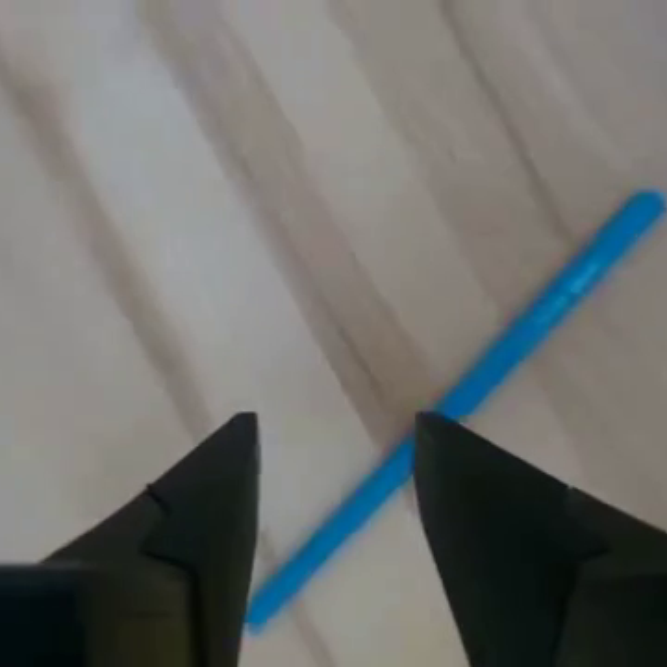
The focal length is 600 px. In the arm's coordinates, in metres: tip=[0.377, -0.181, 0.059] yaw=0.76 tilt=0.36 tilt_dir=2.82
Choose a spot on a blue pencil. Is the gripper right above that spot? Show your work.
Blue pencil: pixel (467, 401)
Where the gripper would land: (361, 399)
Offset right in the picture ≈ 0.029 m
Offset up in the picture ≈ 0.000 m
Picture right, in the arm's axes = (cos(yaw), sin(yaw)) = (cos(0.76), sin(0.76)) = (0.725, 0.689)
Picture up, in the arm's axes = (-sin(yaw), cos(yaw)) = (-0.689, 0.725)
Move = offset right × picture right + offset up × picture up = 0.029 × (0.725, 0.689) + 0.000 × (-0.689, 0.725) = (0.021, 0.020) m
New position = tip + move = (0.377, -0.181) + (0.021, 0.020) = (0.398, -0.161) m
Length of the move = √(0.021² + 0.020²) = 0.029 m
Lined up (within 0.02 m)? 0.029 ≥ 0.02, so no
